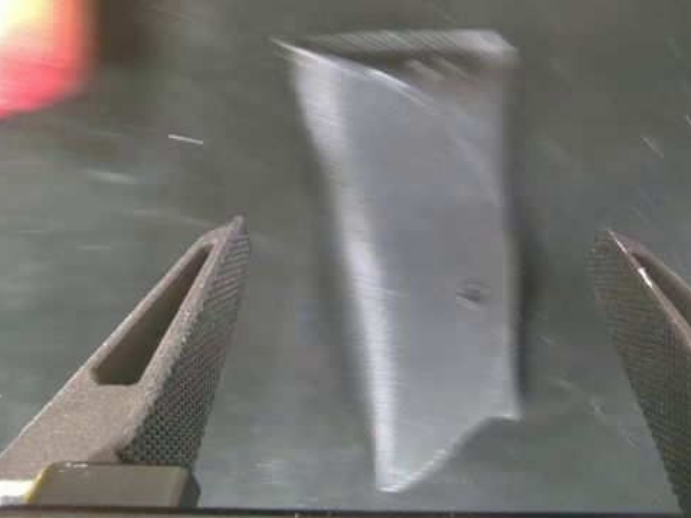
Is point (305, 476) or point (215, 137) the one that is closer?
point (215, 137)

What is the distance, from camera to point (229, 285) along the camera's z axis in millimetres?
117

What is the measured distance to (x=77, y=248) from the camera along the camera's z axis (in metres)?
0.192

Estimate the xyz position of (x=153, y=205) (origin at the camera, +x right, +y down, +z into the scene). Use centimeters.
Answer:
(-7.2, -2.0, 18.3)

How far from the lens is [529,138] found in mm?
165

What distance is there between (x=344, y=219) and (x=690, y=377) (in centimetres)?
12.6

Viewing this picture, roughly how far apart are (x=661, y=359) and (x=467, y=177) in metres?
0.098

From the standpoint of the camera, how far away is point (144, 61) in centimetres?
16.2

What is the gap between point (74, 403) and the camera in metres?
0.080

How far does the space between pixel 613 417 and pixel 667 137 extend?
0.135m

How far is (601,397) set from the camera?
0.212 m

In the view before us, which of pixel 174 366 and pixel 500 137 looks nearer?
pixel 174 366

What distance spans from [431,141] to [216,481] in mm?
201

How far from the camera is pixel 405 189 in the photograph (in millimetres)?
171

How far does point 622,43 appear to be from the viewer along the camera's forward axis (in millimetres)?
150

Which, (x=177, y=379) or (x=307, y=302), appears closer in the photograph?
(x=177, y=379)

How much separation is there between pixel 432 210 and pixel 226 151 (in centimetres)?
7.8

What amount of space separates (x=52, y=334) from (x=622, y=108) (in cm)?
24.5

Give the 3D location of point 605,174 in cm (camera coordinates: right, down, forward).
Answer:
(9.8, -3.2, 16.8)

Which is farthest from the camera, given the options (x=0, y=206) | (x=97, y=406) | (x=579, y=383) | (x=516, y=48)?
(x=579, y=383)

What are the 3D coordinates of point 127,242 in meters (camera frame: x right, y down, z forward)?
(-0.085, -0.006, 0.190)

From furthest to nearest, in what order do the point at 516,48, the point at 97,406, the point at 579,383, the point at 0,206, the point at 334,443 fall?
the point at 334,443 > the point at 579,383 > the point at 0,206 > the point at 516,48 > the point at 97,406

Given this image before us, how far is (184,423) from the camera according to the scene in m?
0.090
